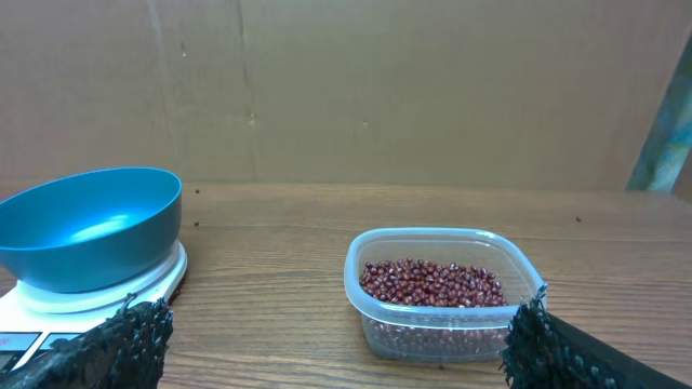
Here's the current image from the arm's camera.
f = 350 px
<question>Does the surface at 284,211 sit beyond the 290 mm mark from the camera? Return a boolean.</question>
<answer>True</answer>
<question>Checking: how far is the surface at 243,101 from my camera right now? No need to be exact.</question>
<answer>576 mm</answer>
<question>Distance of the surface at 395,353 from the lens? No need to be exact.</question>
<answer>284 mm</answer>
